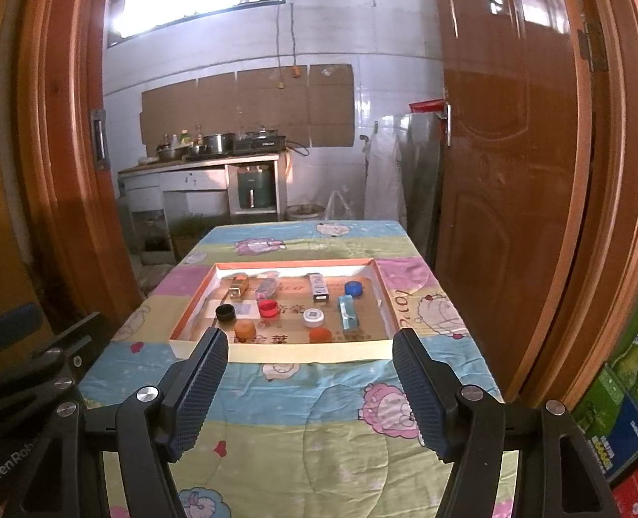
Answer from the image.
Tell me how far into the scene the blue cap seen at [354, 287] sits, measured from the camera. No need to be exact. Approximately 492 mm.
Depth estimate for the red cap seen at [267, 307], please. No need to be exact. About 446 mm.
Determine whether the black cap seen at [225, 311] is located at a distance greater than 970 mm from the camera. no
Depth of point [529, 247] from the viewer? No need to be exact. Its depth is about 571 mm.
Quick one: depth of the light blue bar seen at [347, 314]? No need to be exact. Maybe 426 mm.
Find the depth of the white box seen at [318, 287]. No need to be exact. 496 mm or so.
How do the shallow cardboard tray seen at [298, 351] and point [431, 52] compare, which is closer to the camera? The closer one is the shallow cardboard tray seen at [298, 351].
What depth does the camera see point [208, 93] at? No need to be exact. About 2028 mm from the camera.
